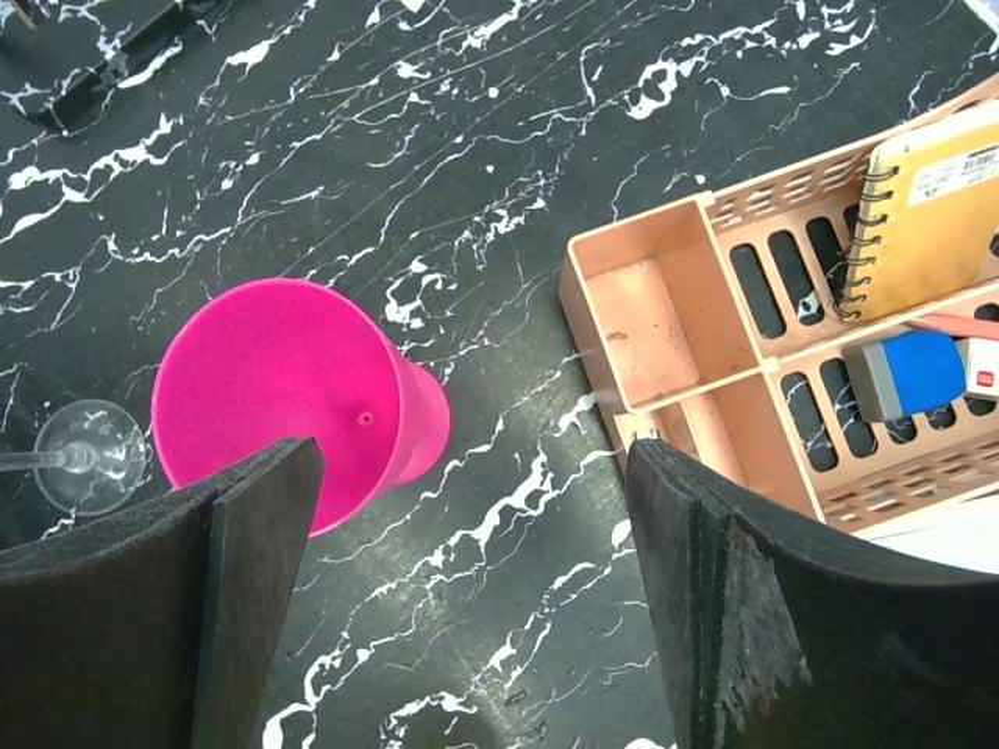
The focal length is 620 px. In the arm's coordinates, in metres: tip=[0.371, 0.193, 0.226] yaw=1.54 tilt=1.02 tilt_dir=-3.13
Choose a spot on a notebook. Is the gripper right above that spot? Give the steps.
Notebook: at (927, 222)
Going straight down, the gripper lands at: (500, 458)
Error right in the image ≈ 0.215 m
Error up in the image ≈ 0.116 m
Image right, in the arm's axes = (cos(yaw), sin(yaw)) = (cos(1.54), sin(1.54)) = (0.031, 1.000)
Image up, in the arm's axes = (-sin(yaw), cos(yaw)) = (-1.000, 0.031)
Move = error right × image right + error up × image up = 0.215 × (0.031, 1.000) + 0.116 × (-1.000, 0.031) = (-0.109, 0.219) m
Goal = tip + move = (0.371, 0.193) + (-0.109, 0.219) = (0.262, 0.412) m
Length of the move = √((-0.109)² + 0.219²) = 0.245 m
Lined up (within 0.02 m)? 0.245 ≥ 0.02, so no
